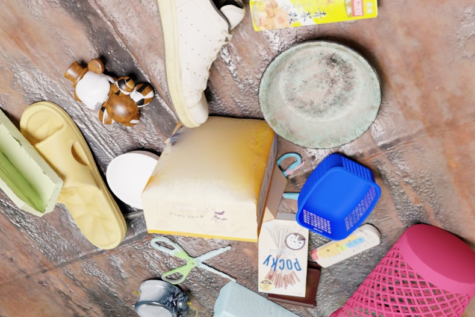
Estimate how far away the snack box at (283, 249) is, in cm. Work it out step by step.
Edges: (284, 213), (280, 294)
Real size parallel to the image plane ~ 13.5 cm
Size in pixels = sqrt((284 - 280)**2 + (294 - 213)**2) = 81 px
Focal length ~ 550 px
Distance from the camera = focal length * real size / size in pixels = 550 * 13.5 / 81 = 91.7 cm
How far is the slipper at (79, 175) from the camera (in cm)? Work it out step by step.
Edges: (35, 102), (111, 248)
Real size parallel to the image plane ~ 26.0 cm
Size in pixels = sqrt((111 - 35)**2 + (248 - 102)**2) = 165 px
Distance from the camera = focal length * real size / size in pixels = 550 * 26.0 / 165 = 86.7 cm
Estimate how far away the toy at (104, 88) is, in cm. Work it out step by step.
Edges: (64, 74), (140, 113)
Real size parallel to the image plane ~ 11.9 cm
Size in pixels = sqrt((140 - 64)**2 + (113 - 74)**2) = 85 px
Distance from the camera = focal length * real size / size in pixels = 550 * 11.9 / 85 = 77.0 cm
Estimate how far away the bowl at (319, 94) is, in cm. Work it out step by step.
Edges: (258, 94), (381, 94)
Real size parallel to the image plane ~ 16.1 cm
Size in pixels = 381 - 258 = 123 px
Distance from the camera = focal length * real size / size in pixels = 550 * 16.1 / 123 = 72.0 cm
